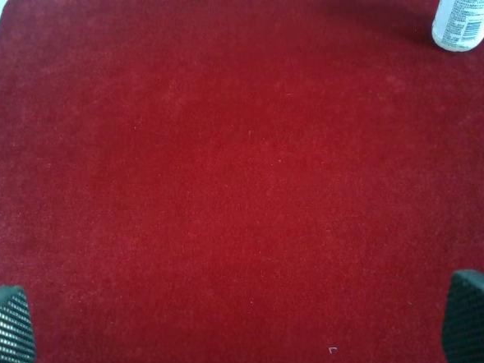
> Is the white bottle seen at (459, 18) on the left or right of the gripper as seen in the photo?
Right.
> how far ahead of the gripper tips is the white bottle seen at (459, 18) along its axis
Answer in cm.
38.1 centimetres.
